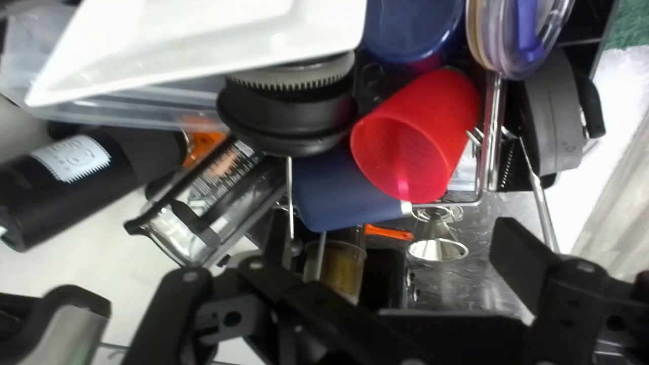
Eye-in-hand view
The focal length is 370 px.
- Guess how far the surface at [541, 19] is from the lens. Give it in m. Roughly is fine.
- 0.19 m
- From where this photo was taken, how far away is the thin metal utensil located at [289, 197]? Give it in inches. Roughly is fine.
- 13 in
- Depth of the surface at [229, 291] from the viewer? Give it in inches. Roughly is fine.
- 4 in
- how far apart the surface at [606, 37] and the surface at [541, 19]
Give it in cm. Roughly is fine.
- 5 cm
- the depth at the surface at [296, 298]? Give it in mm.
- 91 mm
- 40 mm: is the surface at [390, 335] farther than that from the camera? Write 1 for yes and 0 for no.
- 1
